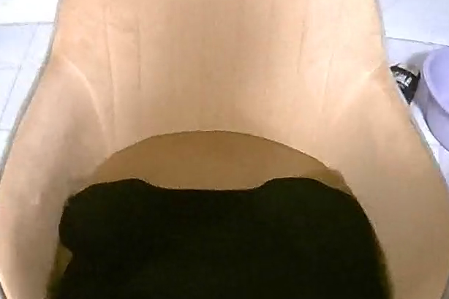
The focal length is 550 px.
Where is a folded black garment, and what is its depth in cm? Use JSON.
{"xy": [221, 274], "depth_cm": 66.1}
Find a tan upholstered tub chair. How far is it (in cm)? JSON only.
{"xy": [210, 25], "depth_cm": 70.8}
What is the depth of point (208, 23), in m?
0.71
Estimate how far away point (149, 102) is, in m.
0.77
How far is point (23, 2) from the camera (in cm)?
173.0
